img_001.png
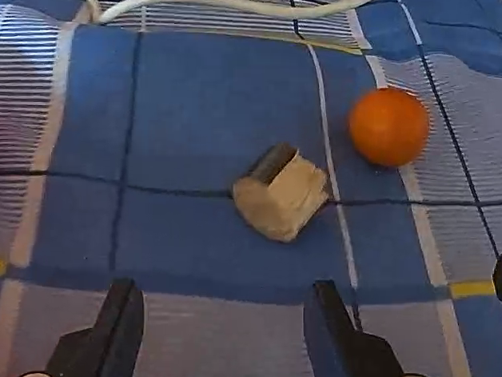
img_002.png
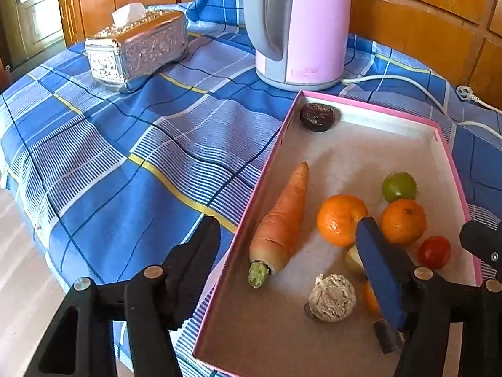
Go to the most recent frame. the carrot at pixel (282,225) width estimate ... 0.03 m
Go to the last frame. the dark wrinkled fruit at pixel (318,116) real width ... 0.04 m
